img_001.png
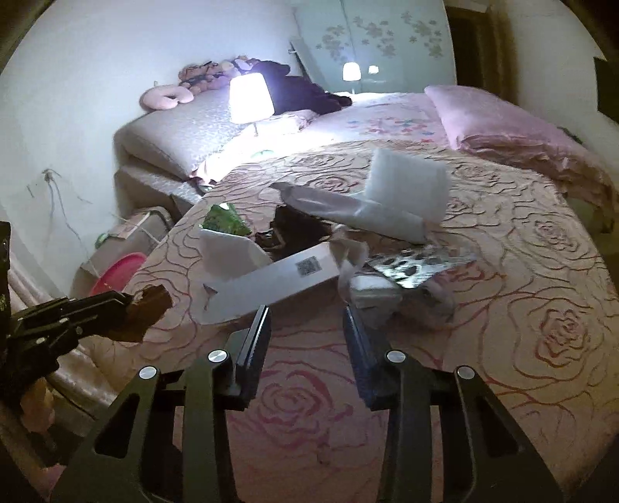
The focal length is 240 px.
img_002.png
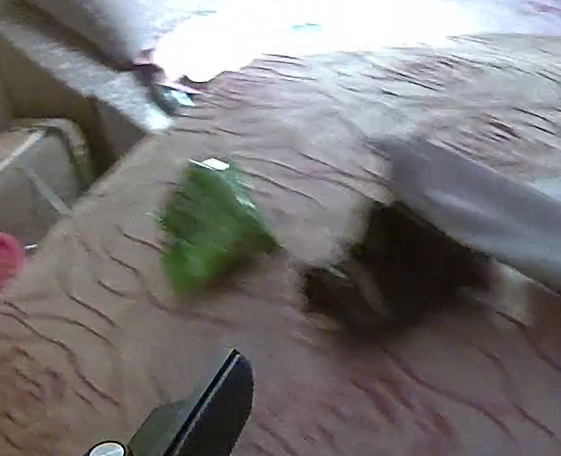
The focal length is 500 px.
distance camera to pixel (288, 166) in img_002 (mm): 266
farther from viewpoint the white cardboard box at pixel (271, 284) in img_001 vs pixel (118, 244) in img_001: pixel (118, 244) in img_001
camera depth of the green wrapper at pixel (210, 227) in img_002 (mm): 213
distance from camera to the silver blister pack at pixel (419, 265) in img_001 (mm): 126
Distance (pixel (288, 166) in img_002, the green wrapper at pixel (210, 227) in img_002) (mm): 71
